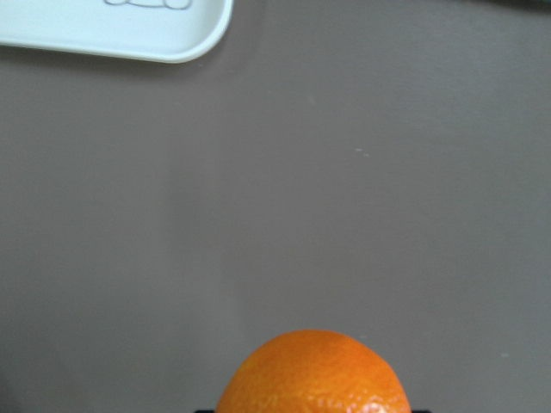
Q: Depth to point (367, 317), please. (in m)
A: 0.209 m.
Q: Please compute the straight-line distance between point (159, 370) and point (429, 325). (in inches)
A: 5.9 in.
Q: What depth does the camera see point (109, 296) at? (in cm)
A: 23.4 cm.
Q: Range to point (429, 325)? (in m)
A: 0.204 m.
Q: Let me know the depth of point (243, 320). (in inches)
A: 8.6 in.
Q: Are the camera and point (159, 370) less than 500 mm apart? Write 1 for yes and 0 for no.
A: 1
